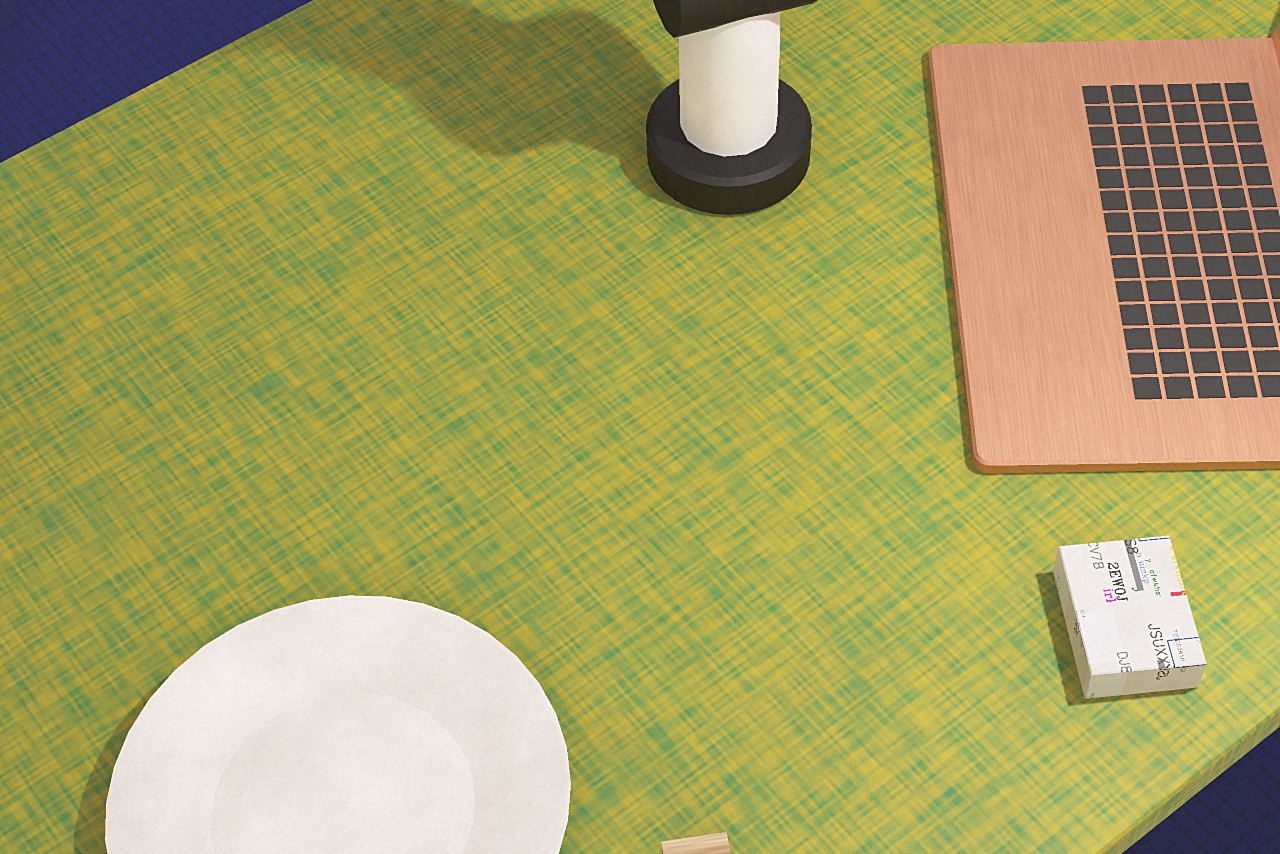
| point-to-point distance the box at (1128,617)–the spot at (53,54) (feet) | 6.2 |
| the spot at (53,54) distance from viewpoint (feet) | 8.8 |
| the spot at (662,114) depth beyond the box at (1128,617) (feet) | 0.7 |
